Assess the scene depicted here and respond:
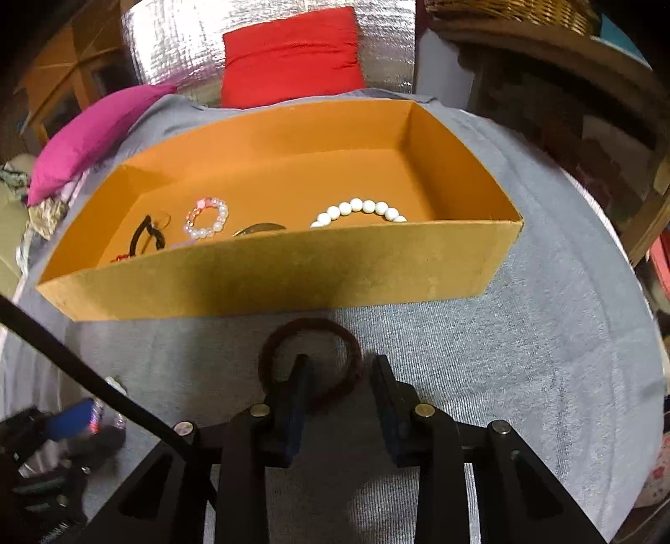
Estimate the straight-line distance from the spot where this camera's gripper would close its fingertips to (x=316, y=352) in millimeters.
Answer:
15

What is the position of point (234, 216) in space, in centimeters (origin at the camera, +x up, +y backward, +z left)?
(6.6, -19.6, 8.8)

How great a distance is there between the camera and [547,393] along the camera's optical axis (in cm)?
10.6

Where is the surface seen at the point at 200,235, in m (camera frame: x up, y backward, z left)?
(0.047, -0.177, 0.109)

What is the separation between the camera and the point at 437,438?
6.2cm

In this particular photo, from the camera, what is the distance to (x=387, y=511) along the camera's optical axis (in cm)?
8.5

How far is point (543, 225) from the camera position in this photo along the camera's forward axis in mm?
177

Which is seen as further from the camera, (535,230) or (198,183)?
(198,183)

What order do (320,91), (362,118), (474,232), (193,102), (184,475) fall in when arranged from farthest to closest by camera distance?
(320,91), (193,102), (362,118), (474,232), (184,475)

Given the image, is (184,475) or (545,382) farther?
(545,382)

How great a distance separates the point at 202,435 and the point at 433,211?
199 mm

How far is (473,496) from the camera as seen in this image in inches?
3.23

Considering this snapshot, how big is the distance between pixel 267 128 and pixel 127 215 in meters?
0.210

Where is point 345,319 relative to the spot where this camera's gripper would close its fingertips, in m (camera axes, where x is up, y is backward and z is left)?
(0.023, -0.012, -0.002)

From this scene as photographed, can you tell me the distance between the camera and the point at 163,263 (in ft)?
0.332

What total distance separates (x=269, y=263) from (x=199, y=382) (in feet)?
0.265

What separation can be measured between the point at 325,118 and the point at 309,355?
0.227 metres

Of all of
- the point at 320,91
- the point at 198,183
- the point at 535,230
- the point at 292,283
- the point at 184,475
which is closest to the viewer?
the point at 184,475

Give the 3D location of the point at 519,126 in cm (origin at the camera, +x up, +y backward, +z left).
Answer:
(56.0, -55.5, -59.6)

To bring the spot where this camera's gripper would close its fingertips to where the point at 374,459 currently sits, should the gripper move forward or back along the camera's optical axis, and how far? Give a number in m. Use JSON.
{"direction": "back", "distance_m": 0.029}

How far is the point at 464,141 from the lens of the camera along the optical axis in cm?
25.9

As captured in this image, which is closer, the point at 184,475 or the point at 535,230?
the point at 184,475

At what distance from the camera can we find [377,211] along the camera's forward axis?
0.175 m

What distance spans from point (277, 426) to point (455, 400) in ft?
0.292

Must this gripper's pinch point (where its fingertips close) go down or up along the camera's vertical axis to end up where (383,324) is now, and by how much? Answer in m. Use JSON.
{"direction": "up", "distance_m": 0.021}

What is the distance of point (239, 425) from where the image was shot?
6.7cm

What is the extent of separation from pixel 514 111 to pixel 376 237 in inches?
36.29
